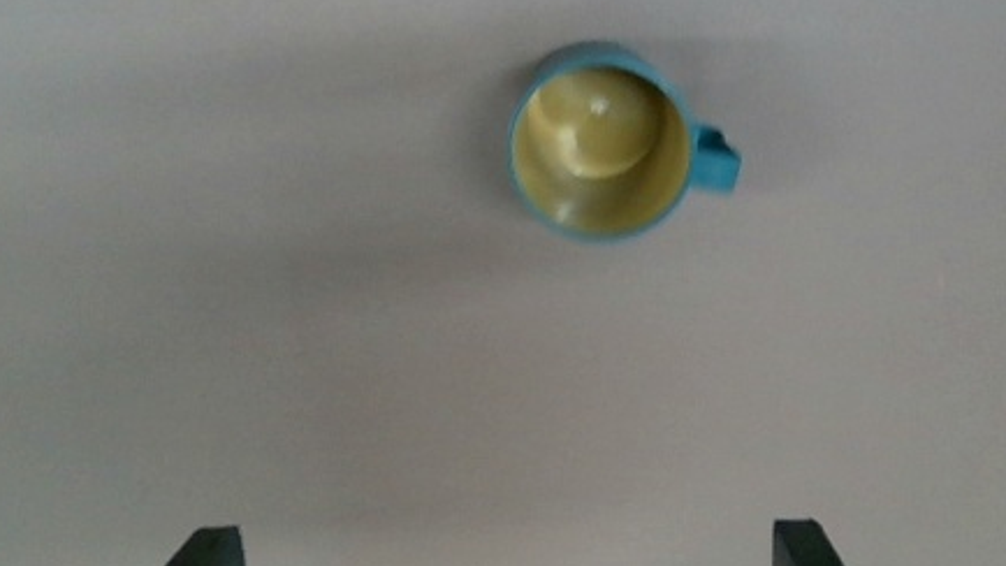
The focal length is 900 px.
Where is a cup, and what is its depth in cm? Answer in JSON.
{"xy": [606, 140], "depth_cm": 48.0}
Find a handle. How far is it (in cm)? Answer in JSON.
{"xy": [715, 161], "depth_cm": 44.7}
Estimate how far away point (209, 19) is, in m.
0.469
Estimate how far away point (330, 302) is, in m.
0.515
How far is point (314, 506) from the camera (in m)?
0.556
